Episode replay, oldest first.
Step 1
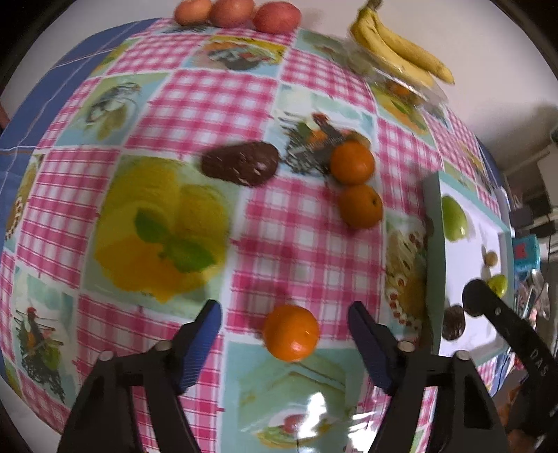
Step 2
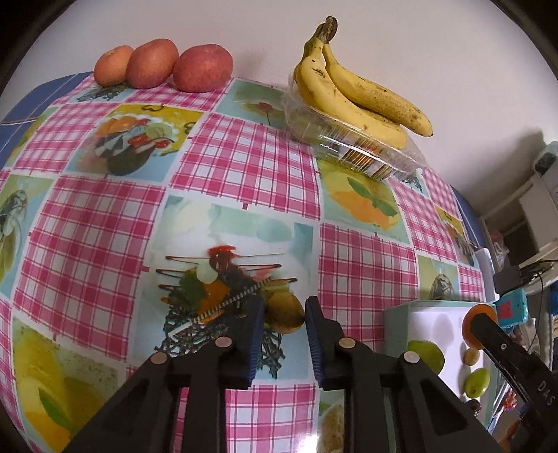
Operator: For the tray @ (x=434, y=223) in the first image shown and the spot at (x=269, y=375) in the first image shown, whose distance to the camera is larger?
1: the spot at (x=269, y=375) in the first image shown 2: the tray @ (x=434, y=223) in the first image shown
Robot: 2: the tray @ (x=434, y=223) in the first image shown
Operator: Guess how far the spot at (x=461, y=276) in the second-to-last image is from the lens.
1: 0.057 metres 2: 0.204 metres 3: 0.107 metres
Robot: 2: 0.204 metres
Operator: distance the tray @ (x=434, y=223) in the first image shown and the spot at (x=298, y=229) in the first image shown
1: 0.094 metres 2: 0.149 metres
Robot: 2: 0.149 metres
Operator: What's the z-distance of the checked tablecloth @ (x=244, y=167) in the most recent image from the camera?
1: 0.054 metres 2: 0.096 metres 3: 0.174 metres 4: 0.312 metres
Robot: 3: 0.174 metres
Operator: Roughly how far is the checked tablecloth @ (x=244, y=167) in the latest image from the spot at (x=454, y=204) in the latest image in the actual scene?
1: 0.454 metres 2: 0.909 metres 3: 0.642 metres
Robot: 1: 0.454 metres
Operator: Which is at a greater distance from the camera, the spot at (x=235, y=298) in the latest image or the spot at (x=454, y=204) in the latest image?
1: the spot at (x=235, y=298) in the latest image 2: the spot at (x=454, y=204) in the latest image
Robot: 2: the spot at (x=454, y=204) in the latest image
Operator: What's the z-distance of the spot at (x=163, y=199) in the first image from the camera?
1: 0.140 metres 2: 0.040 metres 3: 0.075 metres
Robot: 1: 0.140 metres
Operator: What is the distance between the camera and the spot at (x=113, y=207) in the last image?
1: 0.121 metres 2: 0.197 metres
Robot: 1: 0.121 metres
